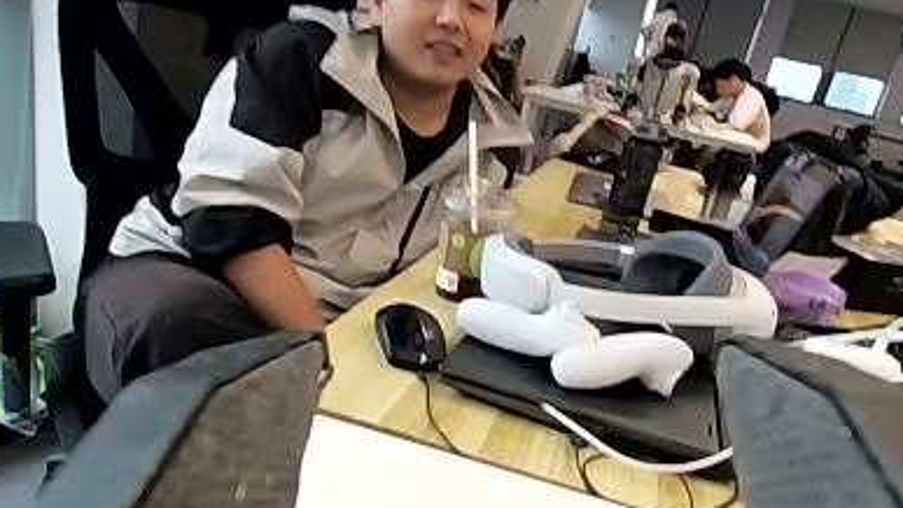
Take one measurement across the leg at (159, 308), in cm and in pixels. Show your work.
True span ≈ 17.7 cm
Edges: (84, 340), (221, 282)
Apparent span = √((221 − 84)² + (340 − 282)²) = 149 px
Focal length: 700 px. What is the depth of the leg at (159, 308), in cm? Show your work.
Depth = focal length × true span ÷ apparent span = 700 × 17.7 ÷ 149 = 83.2 cm
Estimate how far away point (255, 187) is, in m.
0.909
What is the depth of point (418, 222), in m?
1.071
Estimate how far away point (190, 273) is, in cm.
86.8
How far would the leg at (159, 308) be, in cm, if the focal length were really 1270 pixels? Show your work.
Depth = focal length × true span ÷ apparent span = 1270 × 17.7 ÷ 149 = 150.9 cm
